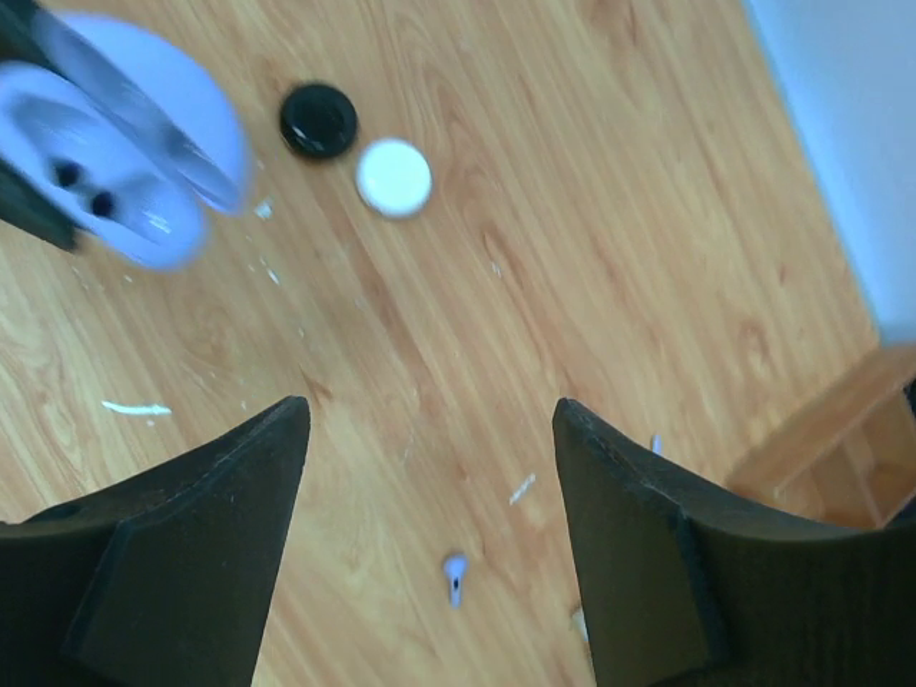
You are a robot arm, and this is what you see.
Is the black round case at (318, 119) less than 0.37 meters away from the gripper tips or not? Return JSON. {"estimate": true}
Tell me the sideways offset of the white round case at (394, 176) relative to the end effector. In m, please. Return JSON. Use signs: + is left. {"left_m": 0.032}
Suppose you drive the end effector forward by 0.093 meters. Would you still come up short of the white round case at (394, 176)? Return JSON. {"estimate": true}
